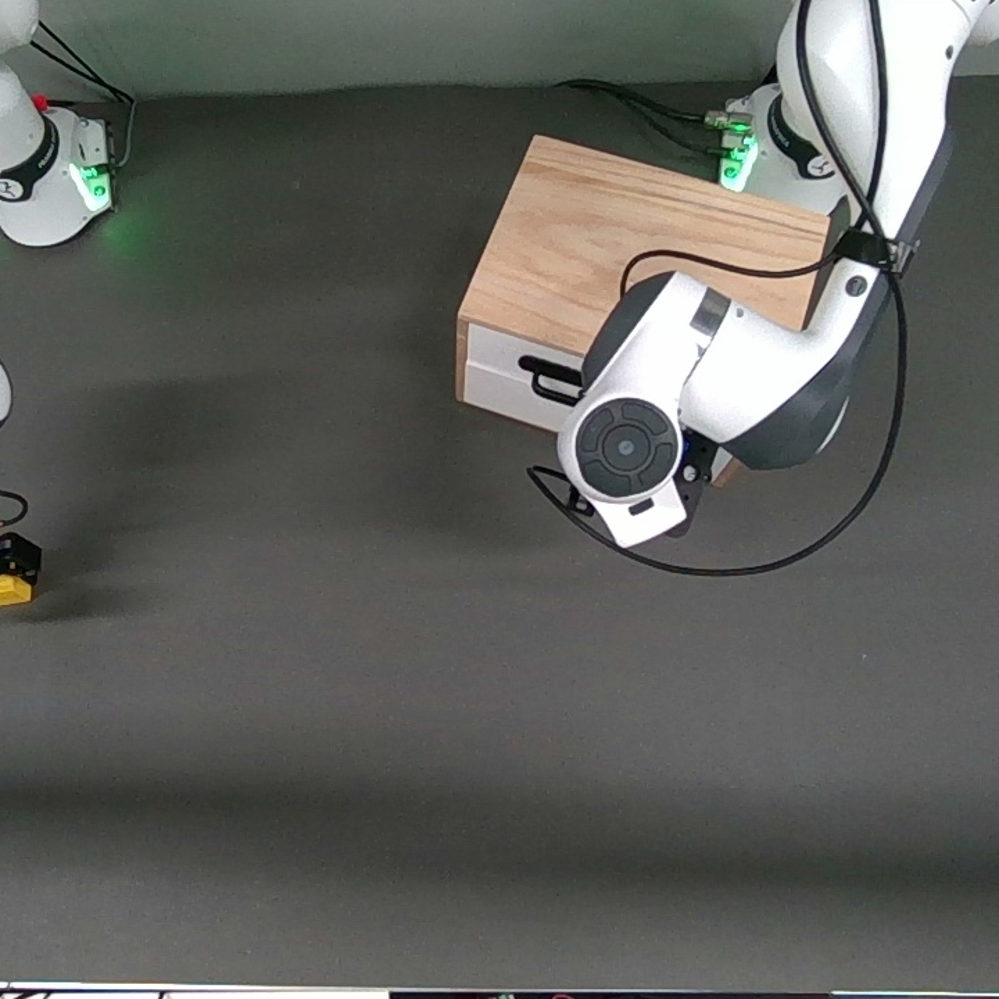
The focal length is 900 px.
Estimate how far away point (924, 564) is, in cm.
105.5
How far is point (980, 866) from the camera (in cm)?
94.0
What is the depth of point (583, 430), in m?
0.62
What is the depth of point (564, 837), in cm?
97.2
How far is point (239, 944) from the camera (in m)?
0.95
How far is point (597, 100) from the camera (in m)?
1.32
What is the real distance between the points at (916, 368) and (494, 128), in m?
0.65
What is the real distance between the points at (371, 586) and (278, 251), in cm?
49.2
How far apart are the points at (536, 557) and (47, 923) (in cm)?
67.0
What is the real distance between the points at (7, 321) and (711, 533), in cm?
95.7
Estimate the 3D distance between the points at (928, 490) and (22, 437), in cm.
112.7
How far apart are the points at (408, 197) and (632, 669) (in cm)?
70.1
